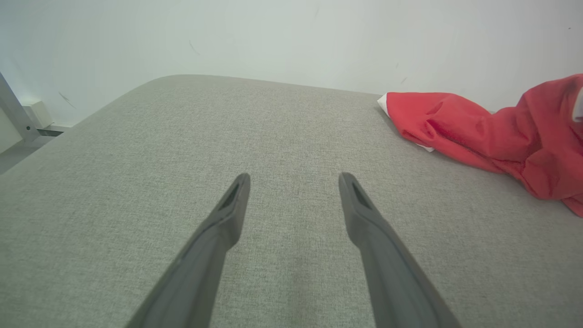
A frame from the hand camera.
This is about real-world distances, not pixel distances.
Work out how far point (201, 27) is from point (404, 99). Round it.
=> 54 cm
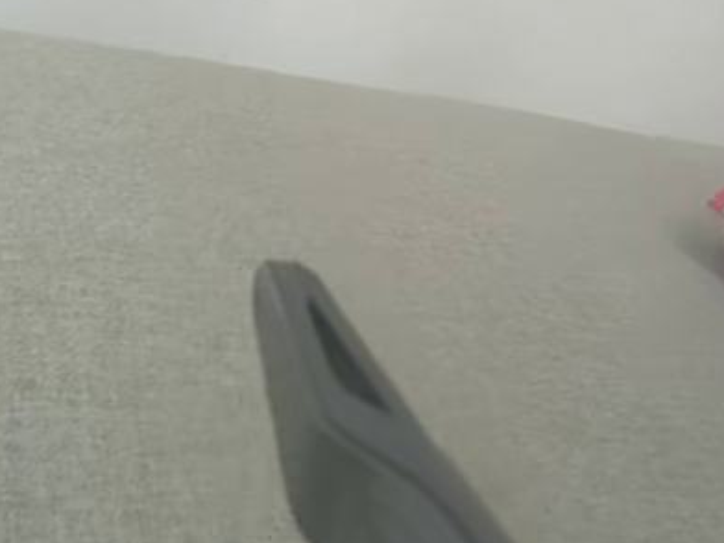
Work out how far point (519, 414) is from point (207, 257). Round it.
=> 10 cm
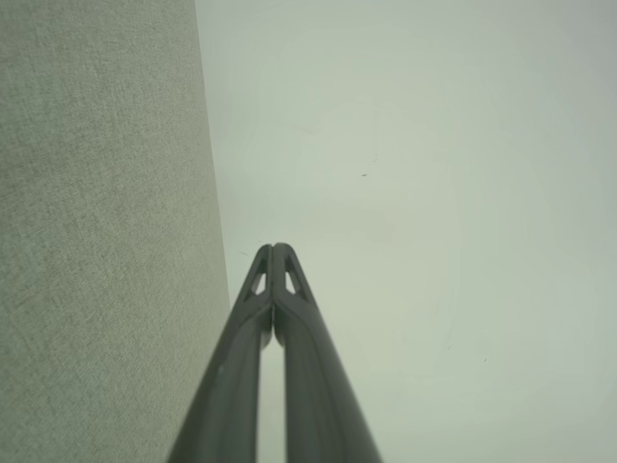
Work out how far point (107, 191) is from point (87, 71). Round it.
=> 8 cm
